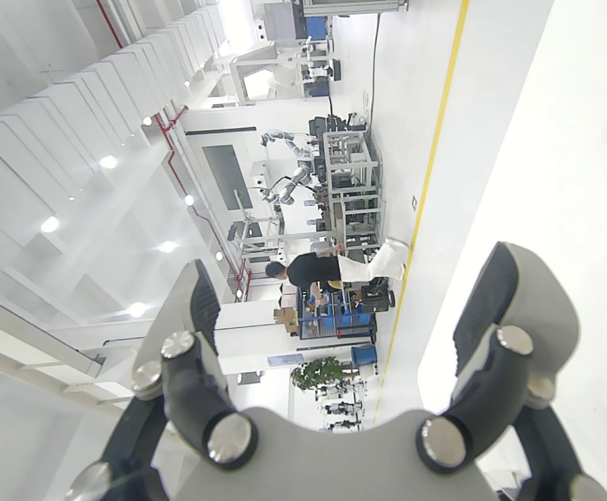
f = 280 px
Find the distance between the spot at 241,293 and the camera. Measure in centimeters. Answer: 792.0 cm.
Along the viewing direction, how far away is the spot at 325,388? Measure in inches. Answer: 255.0 in.
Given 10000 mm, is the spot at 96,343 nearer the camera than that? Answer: Yes.
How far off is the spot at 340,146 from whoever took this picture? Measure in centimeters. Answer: 445.3 cm.
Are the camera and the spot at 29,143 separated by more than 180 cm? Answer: Yes.
